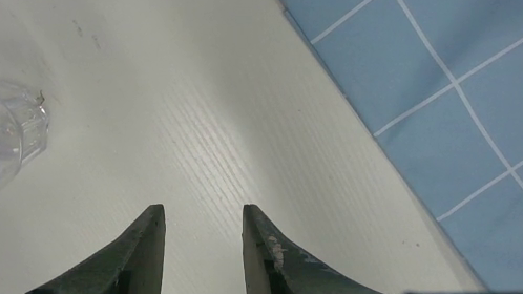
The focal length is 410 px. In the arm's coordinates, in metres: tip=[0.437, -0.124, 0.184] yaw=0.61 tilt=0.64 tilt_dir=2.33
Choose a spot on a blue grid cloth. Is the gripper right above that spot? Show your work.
Blue grid cloth: pixel (413, 1)
Where the gripper would land: (226, 130)
Gap right in the image ≈ 0.125 m
Gap up in the image ≈ 0.090 m
Image right, in the arm's axes = (cos(yaw), sin(yaw)) = (cos(0.61), sin(0.61)) = (0.820, 0.573)
Image up, in the arm's axes = (-sin(yaw), cos(yaw)) = (-0.573, 0.820)
Move = gap right * image right + gap up * image up = 0.125 * (0.820, 0.573) + 0.090 * (-0.573, 0.820) = (0.051, 0.145) m
Goal = tip + move = (0.437, -0.124) + (0.051, 0.145) = (0.488, 0.021) m
Distance to move = sqrt(0.051^2 + 0.145^2) = 0.154 m
Lined up (within 0.02 m)? 0.154 >= 0.02, so no
